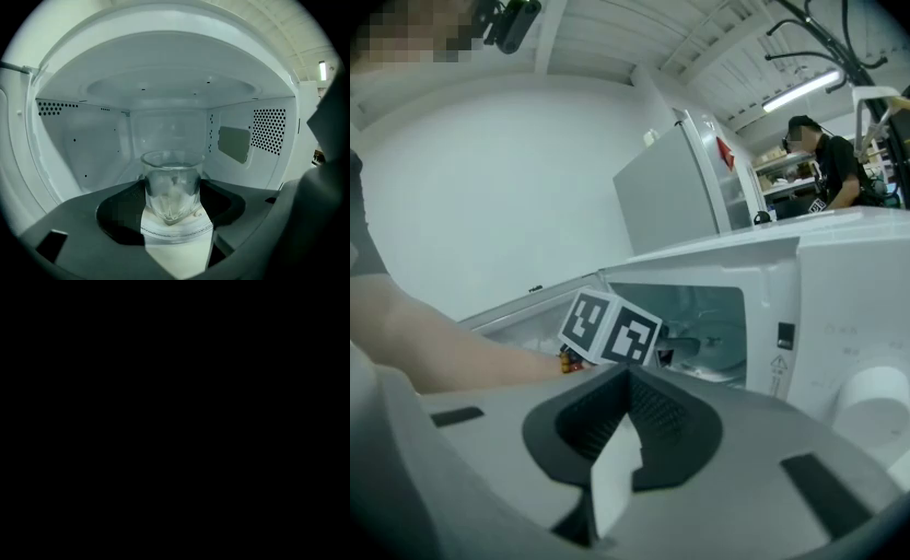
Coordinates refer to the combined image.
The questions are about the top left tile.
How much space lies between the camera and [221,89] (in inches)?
5.55

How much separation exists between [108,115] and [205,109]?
0.31 m

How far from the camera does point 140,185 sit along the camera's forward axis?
7.2 cm

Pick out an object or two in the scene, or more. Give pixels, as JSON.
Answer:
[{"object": "clear glass cup", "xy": [170, 185]}]

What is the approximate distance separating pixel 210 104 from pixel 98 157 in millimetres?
321

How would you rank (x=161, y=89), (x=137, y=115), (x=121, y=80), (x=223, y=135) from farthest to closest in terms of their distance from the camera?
(x=137, y=115) > (x=223, y=135) > (x=161, y=89) > (x=121, y=80)

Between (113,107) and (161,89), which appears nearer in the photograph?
(161,89)

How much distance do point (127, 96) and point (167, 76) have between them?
0.11 meters

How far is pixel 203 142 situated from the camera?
328mm

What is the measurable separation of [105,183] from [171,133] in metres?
0.26

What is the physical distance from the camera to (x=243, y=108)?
148 mm

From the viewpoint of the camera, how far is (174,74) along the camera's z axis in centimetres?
10.3

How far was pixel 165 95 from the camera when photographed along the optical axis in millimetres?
186

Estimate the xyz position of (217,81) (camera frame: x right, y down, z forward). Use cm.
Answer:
(7.3, -9.9, 11.2)

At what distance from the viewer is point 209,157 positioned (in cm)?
29.9

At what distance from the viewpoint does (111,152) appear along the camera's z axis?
0.625 feet

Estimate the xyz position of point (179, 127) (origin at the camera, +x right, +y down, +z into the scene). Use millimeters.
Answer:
(24, -48, 311)

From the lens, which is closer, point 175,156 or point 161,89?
point 175,156
